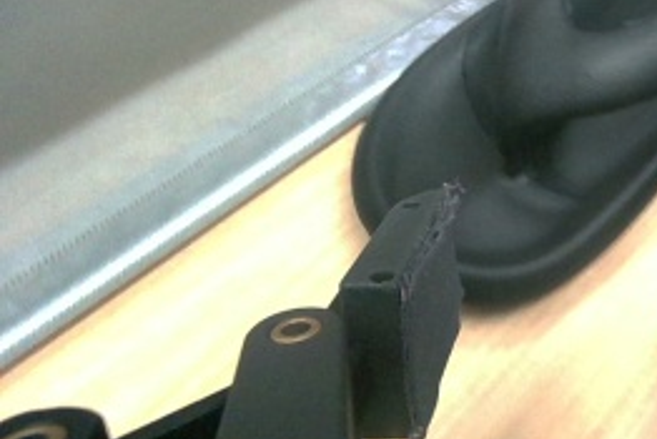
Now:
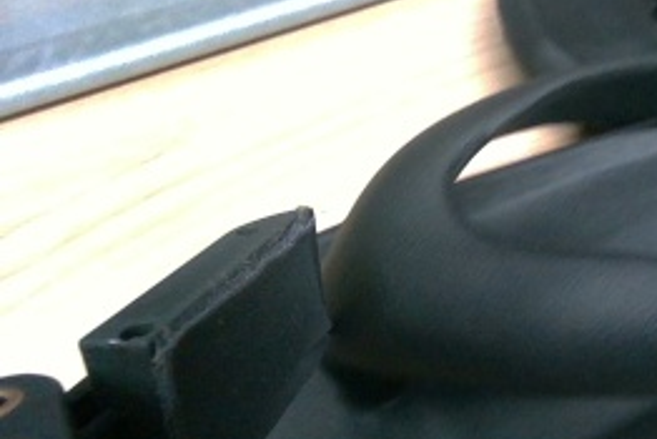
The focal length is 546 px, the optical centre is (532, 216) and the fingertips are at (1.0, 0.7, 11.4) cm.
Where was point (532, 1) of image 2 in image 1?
[380, 182]
